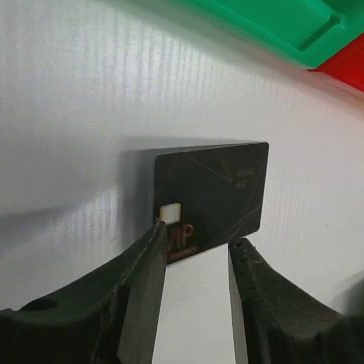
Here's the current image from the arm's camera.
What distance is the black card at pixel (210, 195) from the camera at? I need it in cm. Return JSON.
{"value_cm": 19.5}

